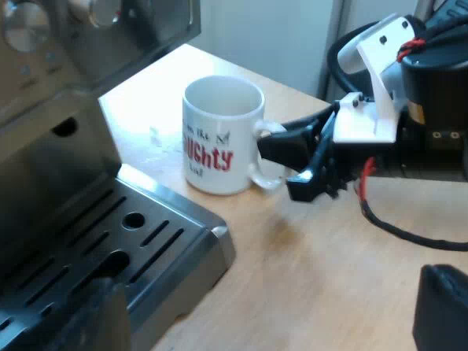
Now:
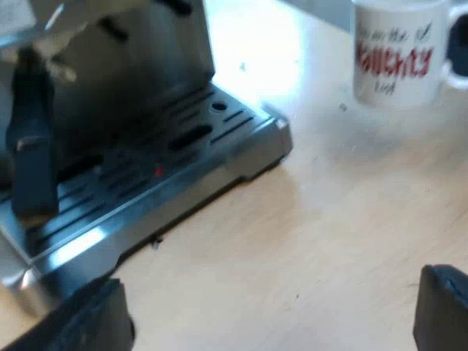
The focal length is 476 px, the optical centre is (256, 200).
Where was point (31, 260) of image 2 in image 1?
out of view
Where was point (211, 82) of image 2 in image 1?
[119, 179]
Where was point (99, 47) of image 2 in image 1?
out of view
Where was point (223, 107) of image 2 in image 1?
[141, 221]
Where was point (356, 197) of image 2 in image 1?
[326, 308]
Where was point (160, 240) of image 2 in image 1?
out of view
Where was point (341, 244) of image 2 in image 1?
out of view
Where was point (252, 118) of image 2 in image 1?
[182, 231]
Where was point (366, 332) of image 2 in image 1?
out of view
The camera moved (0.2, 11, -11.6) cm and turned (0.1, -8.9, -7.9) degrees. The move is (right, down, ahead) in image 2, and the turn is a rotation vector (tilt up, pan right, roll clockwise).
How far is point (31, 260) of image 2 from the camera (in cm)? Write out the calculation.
Same point in image 1: out of view, so can't triangulate
Depth ≈ 37.8 cm
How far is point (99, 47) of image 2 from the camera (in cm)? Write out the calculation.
Same point in image 1: out of view, so can't triangulate
Depth ≈ 43.3 cm
